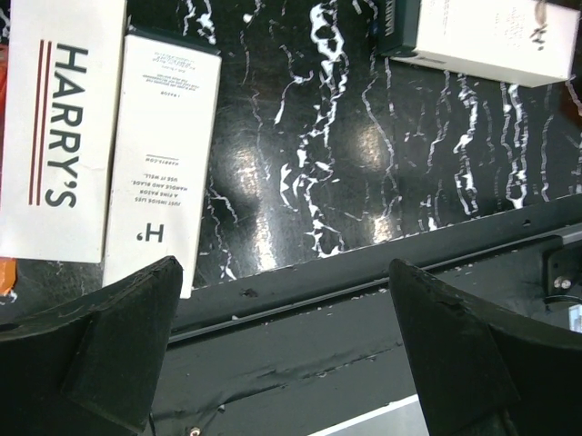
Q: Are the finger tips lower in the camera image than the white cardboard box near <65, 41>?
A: yes
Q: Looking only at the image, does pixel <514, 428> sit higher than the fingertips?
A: no
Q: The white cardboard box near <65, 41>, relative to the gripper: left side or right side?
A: left
